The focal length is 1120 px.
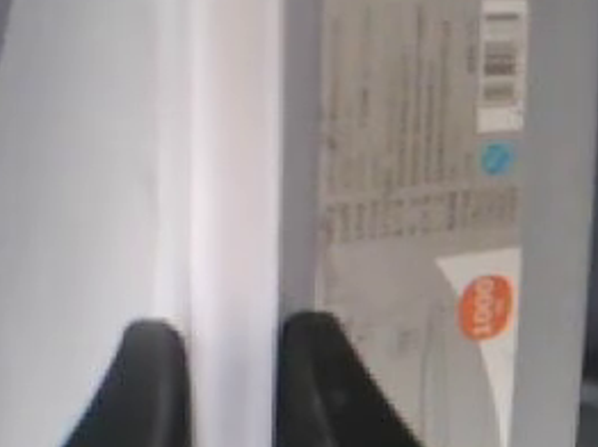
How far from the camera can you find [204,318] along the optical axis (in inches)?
4.44

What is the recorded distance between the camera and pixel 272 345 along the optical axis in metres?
0.11

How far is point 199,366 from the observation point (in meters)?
0.11

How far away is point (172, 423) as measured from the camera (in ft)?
0.32

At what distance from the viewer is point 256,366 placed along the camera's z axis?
0.349 feet

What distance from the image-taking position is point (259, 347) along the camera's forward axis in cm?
10.9
